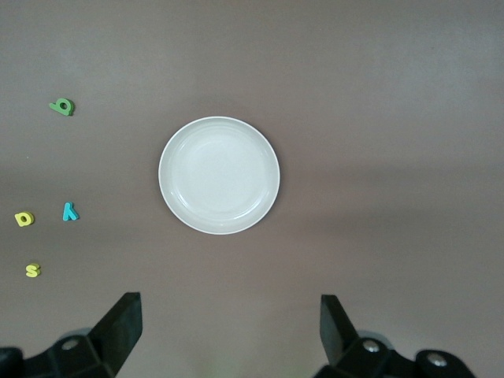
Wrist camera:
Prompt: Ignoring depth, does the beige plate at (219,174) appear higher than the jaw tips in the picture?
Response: yes

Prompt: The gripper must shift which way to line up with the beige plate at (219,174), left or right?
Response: left

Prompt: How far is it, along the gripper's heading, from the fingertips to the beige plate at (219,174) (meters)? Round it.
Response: 0.36

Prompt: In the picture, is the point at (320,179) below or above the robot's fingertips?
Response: above

